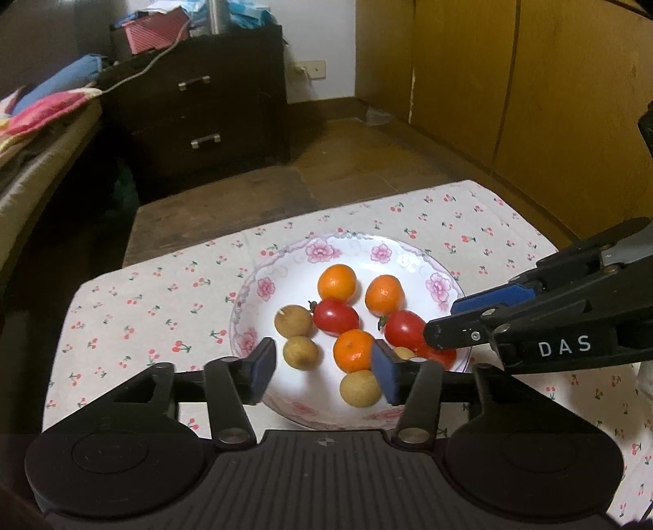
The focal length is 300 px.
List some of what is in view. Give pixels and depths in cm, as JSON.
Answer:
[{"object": "longan", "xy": [361, 388], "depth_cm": 19.2}]

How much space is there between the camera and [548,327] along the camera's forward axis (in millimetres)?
82

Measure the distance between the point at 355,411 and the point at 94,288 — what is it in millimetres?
331

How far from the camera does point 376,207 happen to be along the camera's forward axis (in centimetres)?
36.5

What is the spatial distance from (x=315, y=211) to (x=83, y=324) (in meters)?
0.308

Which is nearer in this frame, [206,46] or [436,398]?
[436,398]

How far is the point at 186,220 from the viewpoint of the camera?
0.391m

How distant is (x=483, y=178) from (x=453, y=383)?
90.4 centimetres

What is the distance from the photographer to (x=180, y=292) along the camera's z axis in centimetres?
29.1

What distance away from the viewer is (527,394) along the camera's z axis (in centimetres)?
7.0

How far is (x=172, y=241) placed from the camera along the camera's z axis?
1.184ft

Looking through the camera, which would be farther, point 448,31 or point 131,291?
point 448,31

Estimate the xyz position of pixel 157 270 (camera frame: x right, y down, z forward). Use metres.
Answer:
(-0.192, -0.006, 0.312)

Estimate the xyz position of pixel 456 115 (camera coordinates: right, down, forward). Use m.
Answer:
(0.410, -0.503, 0.800)

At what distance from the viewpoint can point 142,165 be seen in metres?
0.796

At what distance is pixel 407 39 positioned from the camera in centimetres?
81.0

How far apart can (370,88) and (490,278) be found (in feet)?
3.934

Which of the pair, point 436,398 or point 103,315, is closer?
point 436,398
